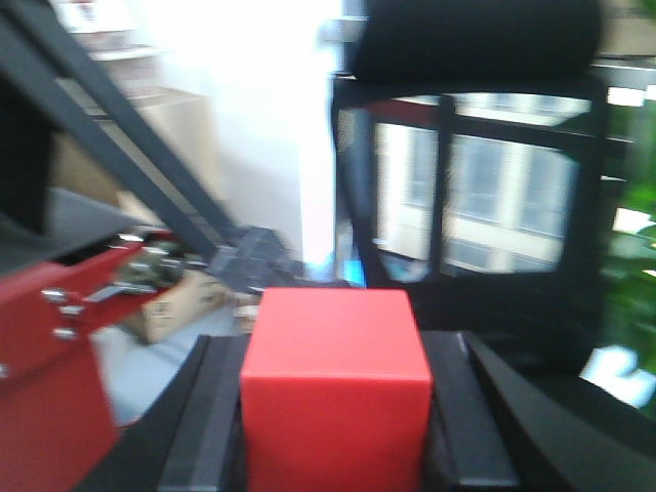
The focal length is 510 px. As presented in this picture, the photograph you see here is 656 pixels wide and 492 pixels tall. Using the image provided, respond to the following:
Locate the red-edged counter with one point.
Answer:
[46,309]

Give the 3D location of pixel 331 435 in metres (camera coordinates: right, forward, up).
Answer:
(0.001, 0.085, -0.035)

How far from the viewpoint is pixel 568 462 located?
71 millimetres

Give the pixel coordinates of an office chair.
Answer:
(472, 42)

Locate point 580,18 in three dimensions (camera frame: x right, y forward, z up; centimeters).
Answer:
(37.6, 76.0, 31.2)

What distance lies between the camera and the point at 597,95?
797 mm

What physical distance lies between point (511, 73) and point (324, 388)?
0.822 meters

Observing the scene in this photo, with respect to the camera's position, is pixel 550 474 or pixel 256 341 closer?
pixel 550 474

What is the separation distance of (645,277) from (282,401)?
1.088 m

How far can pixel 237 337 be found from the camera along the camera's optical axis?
0.115 m

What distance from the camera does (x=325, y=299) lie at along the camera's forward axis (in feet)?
0.340

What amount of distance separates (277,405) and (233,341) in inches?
1.16

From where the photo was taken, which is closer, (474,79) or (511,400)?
(511,400)

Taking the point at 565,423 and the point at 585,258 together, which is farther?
the point at 585,258

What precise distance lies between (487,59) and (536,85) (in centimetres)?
9.6

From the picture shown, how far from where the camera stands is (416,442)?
0.086m

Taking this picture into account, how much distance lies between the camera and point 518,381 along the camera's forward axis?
9.2cm

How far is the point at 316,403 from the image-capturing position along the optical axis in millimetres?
83

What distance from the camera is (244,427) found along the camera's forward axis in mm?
95
